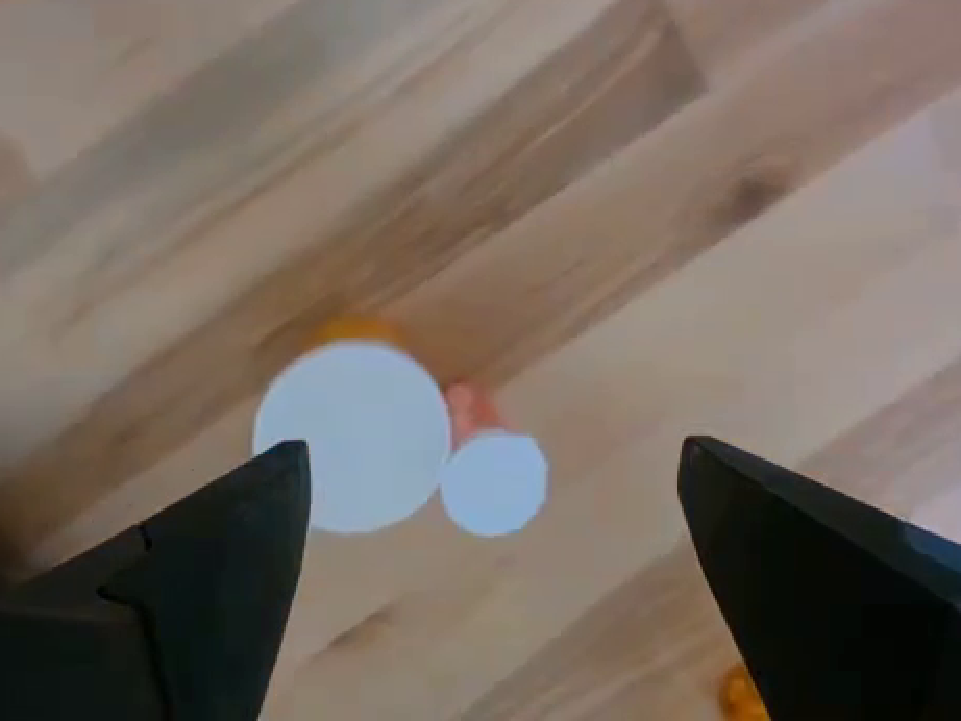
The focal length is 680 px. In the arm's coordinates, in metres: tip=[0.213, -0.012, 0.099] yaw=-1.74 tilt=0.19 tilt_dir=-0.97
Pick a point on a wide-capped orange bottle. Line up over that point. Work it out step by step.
Wide-capped orange bottle: at (361, 434)
Going straight down, the gripper lands at: (451, 393)
Offset right in the picture ≈ -0.021 m
Offset up in the picture ≈ -0.009 m
Picture right, in the arm's axes = (cos(yaw), sin(yaw)) = (cos(-1.74), sin(-1.74)) = (-0.168, -0.986)
Picture up, in the arm's axes = (-sin(yaw), cos(yaw)) = (0.986, -0.168)
Move = offset right × picture right + offset up × picture up = -0.021 × (-0.168, -0.986) + (-0.009) × (0.986, -0.168) = (-0.005, 0.022) m
Goal = tip + move = (0.213, -0.012) + (-0.005, 0.022) = (0.208, 0.010) m
Distance to move = √((-0.005)² + 0.022²) = 0.023 m
Lined up before the move (within 0.02 m)? 0.023 ≥ 0.02, so no
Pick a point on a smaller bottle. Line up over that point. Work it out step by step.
Smaller bottle: at (490, 482)
Going straight down, the gripper lands at: (451, 393)
Offset right in the picture ≈ 0.010 m
Offset up in the picture ≈ -0.025 m
Picture right, in the arm's axes = (cos(yaw), sin(yaw)) = (cos(-1.74), sin(-1.74)) = (-0.168, -0.986)
Picture up, in the arm's axes = (-sin(yaw), cos(yaw)) = (0.986, -0.168)
Move = offset right × picture right + offset up × picture up = 0.010 × (-0.168, -0.986) + (-0.025) × (0.986, -0.168) = (-0.026, -0.006) m
Goal = tip + move = (0.213, -0.012) + (-0.026, -0.006) = (0.187, -0.018) m
Distance to move = √((-0.026)² + (-0.006)²) = 0.027 m
Lined up before the move (within 0.02 m)? 0.027 ≥ 0.02, so no
